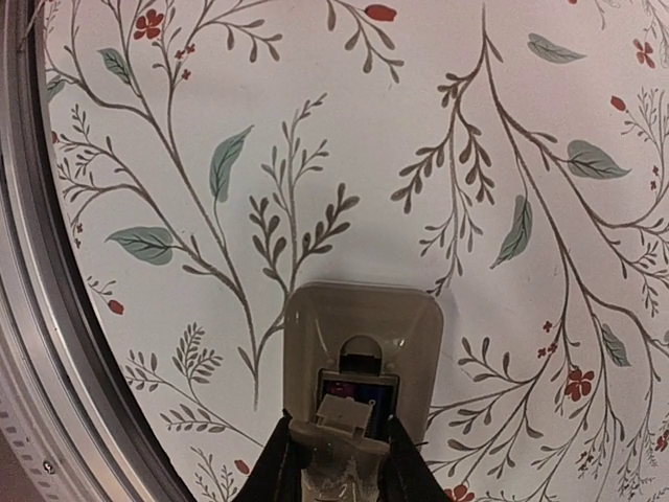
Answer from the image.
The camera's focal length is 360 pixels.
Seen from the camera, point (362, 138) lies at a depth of five inches.
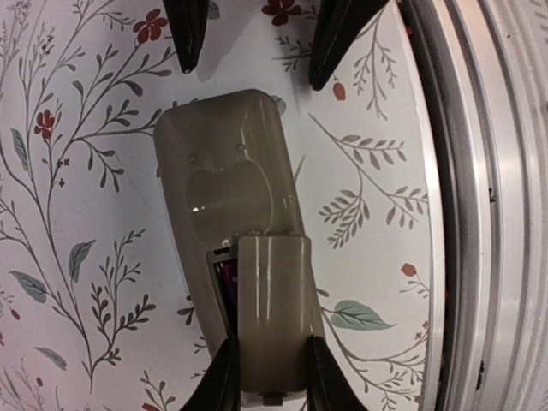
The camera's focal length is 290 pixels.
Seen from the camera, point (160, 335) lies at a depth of five inches.
